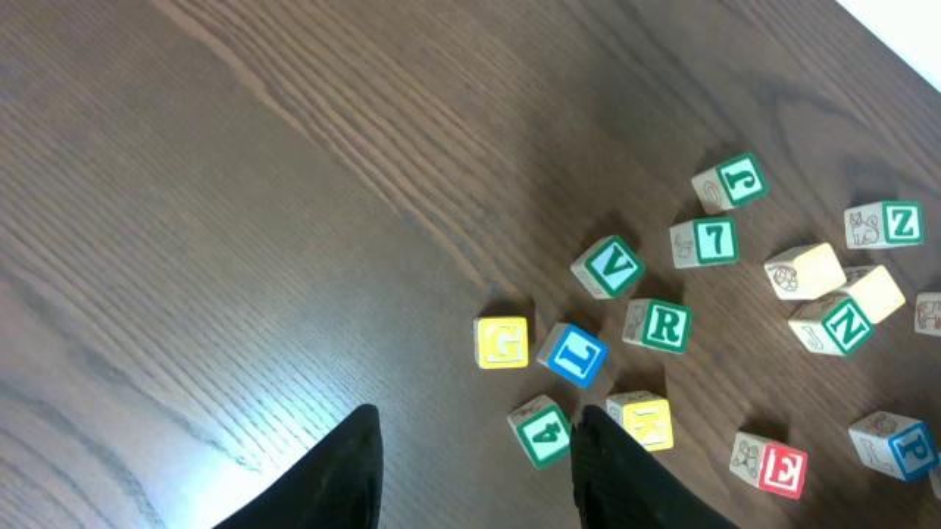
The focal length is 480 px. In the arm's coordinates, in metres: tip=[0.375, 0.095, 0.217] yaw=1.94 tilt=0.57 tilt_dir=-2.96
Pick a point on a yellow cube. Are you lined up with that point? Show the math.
Yellow cube: pixel (502, 338)
Spot straight below the gripper: (432, 350)
Offset right in the image ≈ 0.041 m
Offset up in the image ≈ 0.010 m
Image right, in the arm's axes = (cos(yaw), sin(yaw)) = (cos(1.94), sin(1.94)) = (-0.361, 0.933)
Image up, in the arm's axes = (-sin(yaw), cos(yaw)) = (-0.933, -0.361)
Move = offset right × image right + offset up × image up = 0.041 × (-0.361, 0.933) + 0.010 × (-0.933, -0.361) = (-0.024, 0.035) m
New position = tip + move = (0.375, 0.095) + (-0.024, 0.035) = (0.351, 0.130) m
Length of the move = √((-0.024)² + 0.035²) = 0.042 m
Lined up (within 0.02 m)? 0.042 ≥ 0.02, so no
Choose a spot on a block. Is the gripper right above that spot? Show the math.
Block: pixel (804, 271)
Spot straight below the gripper: (432, 350)
Offset right in the image ≈ 0.244 m
Offset up in the image ≈ 0.055 m
Image right, in the arm's axes = (cos(yaw), sin(yaw)) = (cos(1.94), sin(1.94)) = (-0.361, 0.933)
Image up, in the arm's axes = (-sin(yaw), cos(yaw)) = (-0.933, -0.361)
Move = offset right × image right + offset up × image up = 0.244 × (-0.361, 0.933) + 0.055 × (-0.933, -0.361) = (-0.139, 0.208) m
New position = tip + move = (0.375, 0.095) + (-0.139, 0.208) = (0.236, 0.303) m
Length of the move = √((-0.139)² + 0.208²) = 0.250 m
Lined up (within 0.02 m)? 0.250 ≥ 0.02, so no
